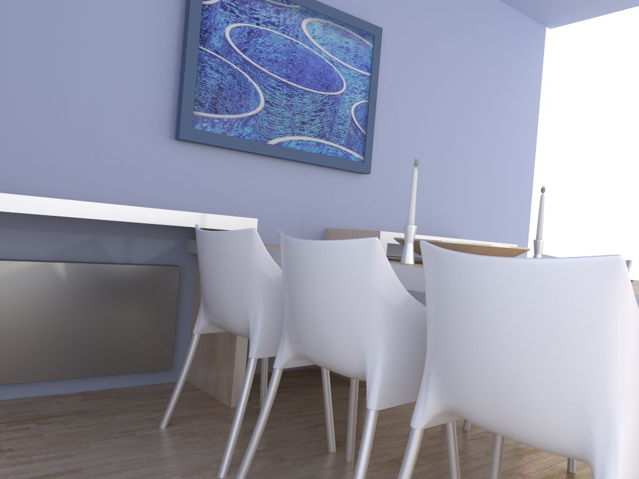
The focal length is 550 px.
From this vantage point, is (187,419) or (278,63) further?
(278,63)

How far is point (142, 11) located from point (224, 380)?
1.74 metres

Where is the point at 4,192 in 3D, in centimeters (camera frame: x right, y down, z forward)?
(-129, -19, 226)

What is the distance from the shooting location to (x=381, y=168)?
3559 mm

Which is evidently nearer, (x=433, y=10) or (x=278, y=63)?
(x=278, y=63)

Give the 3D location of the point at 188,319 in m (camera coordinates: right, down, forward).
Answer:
(-0.66, 0.40, 2.79)

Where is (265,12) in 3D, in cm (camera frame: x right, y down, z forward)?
(-28, -119, 289)

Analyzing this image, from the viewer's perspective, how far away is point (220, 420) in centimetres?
227

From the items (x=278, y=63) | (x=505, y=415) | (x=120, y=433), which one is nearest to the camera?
(x=505, y=415)

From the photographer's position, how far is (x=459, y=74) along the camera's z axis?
3987mm

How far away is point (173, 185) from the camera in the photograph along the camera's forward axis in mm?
2702

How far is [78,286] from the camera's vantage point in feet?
7.81

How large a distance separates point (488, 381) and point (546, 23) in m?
4.35

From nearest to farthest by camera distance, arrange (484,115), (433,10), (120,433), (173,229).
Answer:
(120,433), (173,229), (433,10), (484,115)

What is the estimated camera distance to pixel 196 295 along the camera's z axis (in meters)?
2.77

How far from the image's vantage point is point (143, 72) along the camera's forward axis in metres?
2.58

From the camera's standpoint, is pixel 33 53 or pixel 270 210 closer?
pixel 33 53

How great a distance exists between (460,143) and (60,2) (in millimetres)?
2737

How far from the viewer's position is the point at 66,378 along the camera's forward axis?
2.37 meters

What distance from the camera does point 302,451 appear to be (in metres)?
2.01

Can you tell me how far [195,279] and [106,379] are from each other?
24.4 inches

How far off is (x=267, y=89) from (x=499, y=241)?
2.40m

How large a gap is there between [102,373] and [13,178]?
0.91m
